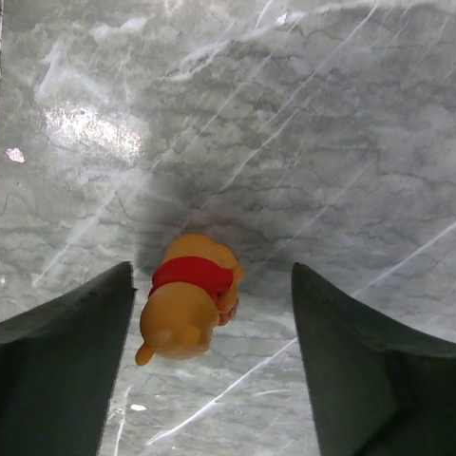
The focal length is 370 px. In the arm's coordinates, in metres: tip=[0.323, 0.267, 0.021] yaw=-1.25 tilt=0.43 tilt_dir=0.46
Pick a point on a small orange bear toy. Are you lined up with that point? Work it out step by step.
Small orange bear toy: pixel (193, 298)
Going straight down, the gripper lands at: (211, 272)
Gap right in the picture: about -0.003 m
Gap up in the picture: about 0.008 m (measured in the arm's xy plane; from this camera angle, the point appears below the landing spot)
Picture right, in the arm's axes = (cos(yaw), sin(yaw)) = (cos(-1.25), sin(-1.25)) = (0.315, -0.949)
Picture up, in the arm's axes = (-sin(yaw), cos(yaw)) = (0.949, 0.315)
Move = gap right * picture right + gap up * picture up = -0.003 * (0.315, -0.949) + 0.008 * (0.949, 0.315) = (0.007, 0.005) m
Target = tip + move = (0.323, 0.267) + (0.007, 0.005) = (0.330, 0.272) m
Distance to move = sqrt(0.007^2 + 0.005^2) = 0.009 m
Lined up (within 0.02 m)? 0.009 < 0.02, so yes
